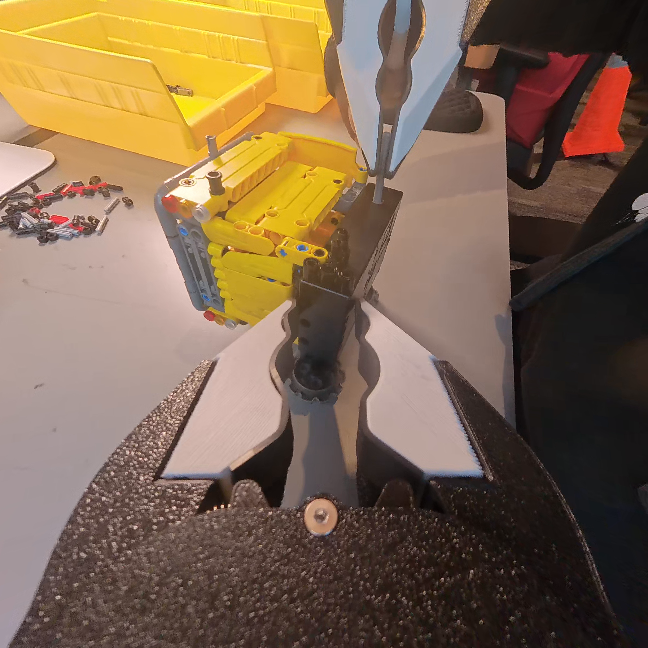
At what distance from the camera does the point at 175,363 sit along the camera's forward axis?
21.4 centimetres

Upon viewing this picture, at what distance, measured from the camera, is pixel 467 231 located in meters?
0.310

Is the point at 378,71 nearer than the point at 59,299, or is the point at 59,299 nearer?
the point at 378,71

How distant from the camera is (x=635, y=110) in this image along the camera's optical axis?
95.88 inches

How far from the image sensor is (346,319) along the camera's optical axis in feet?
0.440

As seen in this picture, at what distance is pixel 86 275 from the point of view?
261 millimetres

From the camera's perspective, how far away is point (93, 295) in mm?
248

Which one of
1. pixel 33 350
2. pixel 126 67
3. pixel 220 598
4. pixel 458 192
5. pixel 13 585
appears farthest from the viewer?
pixel 458 192

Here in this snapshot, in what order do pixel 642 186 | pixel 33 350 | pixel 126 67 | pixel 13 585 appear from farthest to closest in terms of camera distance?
pixel 126 67, pixel 33 350, pixel 642 186, pixel 13 585

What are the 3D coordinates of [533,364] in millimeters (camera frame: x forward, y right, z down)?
(196, 145, 29)

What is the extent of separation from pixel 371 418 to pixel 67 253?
33.0 centimetres

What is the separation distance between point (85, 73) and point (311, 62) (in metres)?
0.267

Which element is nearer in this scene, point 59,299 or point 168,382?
point 168,382

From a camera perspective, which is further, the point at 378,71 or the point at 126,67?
the point at 126,67

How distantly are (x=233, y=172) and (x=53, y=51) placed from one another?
327 millimetres

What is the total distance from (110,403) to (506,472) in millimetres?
227

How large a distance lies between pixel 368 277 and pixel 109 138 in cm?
41.1

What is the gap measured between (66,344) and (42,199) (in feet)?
0.657

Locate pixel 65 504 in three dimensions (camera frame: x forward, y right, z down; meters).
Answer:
(0.162, -0.143, 0.101)

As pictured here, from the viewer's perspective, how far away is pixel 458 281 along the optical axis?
268mm

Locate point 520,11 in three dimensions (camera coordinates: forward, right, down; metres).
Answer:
(0.252, 0.168, -0.265)

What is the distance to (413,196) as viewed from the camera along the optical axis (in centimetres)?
34.5

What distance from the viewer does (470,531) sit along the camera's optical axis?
49 millimetres
